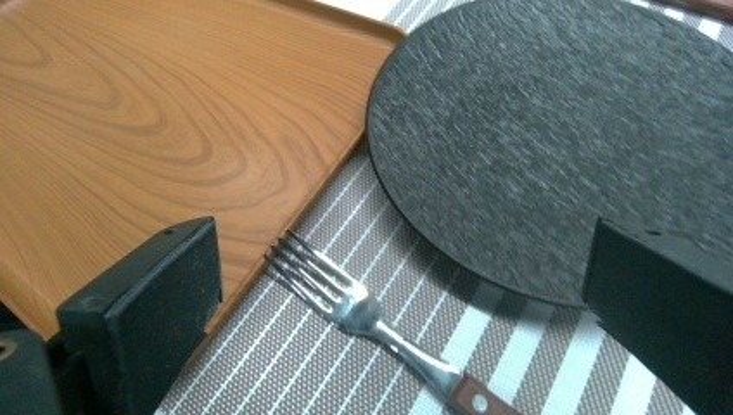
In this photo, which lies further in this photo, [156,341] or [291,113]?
[291,113]

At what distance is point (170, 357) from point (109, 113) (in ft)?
0.835

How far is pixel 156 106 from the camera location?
259 millimetres

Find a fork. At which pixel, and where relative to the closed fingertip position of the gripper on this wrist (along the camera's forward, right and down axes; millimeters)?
[363,312], offset (67, -10, 43)

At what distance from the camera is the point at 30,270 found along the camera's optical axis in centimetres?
20.8

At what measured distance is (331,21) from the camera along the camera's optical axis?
28.2 cm

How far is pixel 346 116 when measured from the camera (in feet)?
0.784

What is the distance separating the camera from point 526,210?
0.183 meters

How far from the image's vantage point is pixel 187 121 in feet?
0.816

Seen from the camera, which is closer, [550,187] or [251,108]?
[550,187]

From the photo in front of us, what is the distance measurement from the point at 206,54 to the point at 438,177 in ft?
0.670

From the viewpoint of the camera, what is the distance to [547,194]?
0.187 metres

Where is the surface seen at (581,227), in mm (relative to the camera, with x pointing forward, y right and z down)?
(177, 102, 10)

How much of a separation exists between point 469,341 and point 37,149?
0.296 metres

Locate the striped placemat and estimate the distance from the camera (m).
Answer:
(519, 344), 0.169 m

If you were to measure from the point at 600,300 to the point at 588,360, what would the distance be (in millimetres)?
98

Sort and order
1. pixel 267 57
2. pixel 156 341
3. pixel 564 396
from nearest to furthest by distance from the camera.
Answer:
pixel 156 341 < pixel 564 396 < pixel 267 57

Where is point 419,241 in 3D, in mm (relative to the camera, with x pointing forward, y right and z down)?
(197, 28, 18)

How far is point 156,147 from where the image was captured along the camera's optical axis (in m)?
0.241
